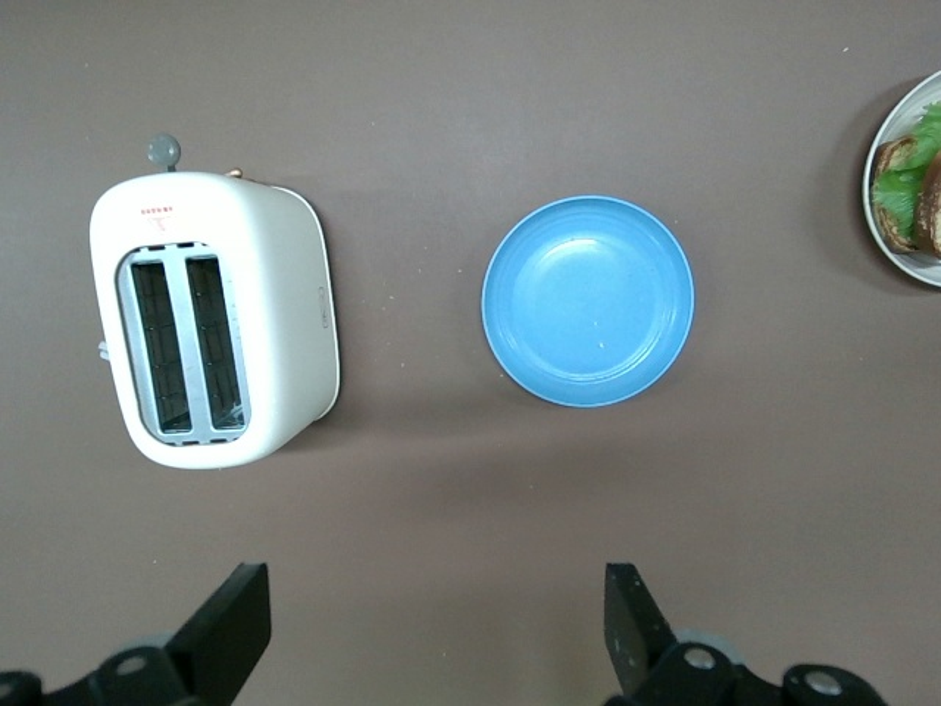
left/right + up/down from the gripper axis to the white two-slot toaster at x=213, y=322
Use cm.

Move 18.9 cm to the left and 6.6 cm up.

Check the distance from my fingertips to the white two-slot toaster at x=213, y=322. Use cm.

34.0 cm away.

